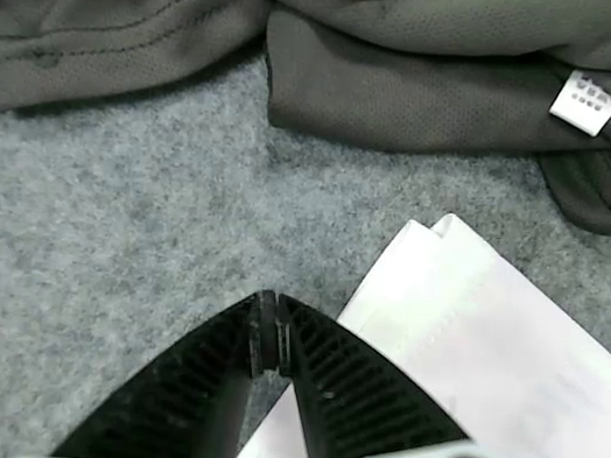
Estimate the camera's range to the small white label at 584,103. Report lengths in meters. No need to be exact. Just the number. 0.14
